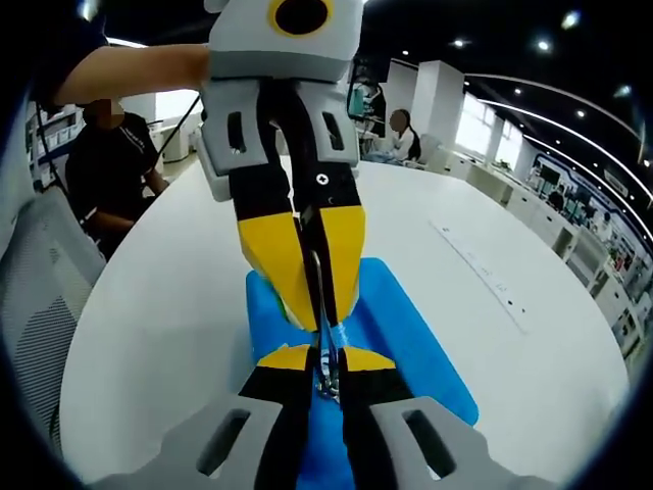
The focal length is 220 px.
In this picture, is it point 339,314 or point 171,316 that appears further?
point 171,316

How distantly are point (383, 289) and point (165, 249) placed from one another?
28.5 centimetres

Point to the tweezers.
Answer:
[327,380]

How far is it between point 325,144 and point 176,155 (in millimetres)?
4275

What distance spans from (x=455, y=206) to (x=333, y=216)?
58.5 cm

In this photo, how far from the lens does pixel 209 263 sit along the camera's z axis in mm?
235

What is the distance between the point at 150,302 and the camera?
0.17m

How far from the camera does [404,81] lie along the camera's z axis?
3.24 metres

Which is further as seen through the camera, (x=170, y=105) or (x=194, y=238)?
(x=170, y=105)

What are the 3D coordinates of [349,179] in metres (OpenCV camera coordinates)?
(0.009, -0.032, 0.093)

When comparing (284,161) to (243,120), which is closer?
(243,120)

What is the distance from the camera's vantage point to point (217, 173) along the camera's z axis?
0.07 metres

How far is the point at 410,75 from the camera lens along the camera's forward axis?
124.17 inches

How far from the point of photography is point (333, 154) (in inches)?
3.65

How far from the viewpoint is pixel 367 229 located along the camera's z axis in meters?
0.35

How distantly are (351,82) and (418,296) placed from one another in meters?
1.94

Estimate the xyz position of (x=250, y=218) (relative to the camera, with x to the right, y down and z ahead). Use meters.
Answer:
(-0.028, -0.011, 0.074)

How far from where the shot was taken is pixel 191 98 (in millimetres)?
2687
